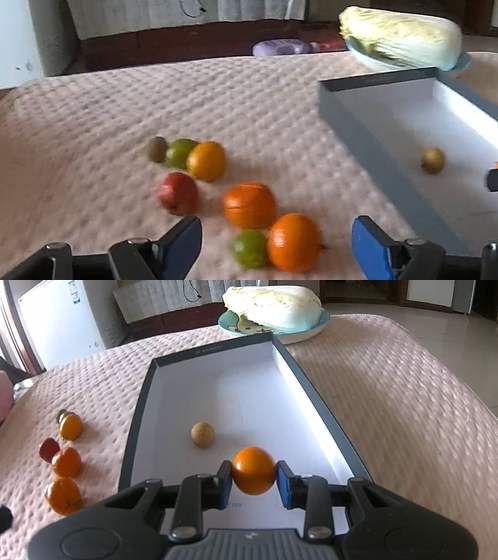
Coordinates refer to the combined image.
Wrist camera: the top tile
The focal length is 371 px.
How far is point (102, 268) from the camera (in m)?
0.09
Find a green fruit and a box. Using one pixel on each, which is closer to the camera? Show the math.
Green fruit: at (250, 249), depth: about 23.8 cm
Box: at (377, 143), depth: about 29.9 cm
Depths: 23.8 < 29.9
Closer: green fruit
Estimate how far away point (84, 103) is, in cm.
45.9
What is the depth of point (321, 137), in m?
0.39
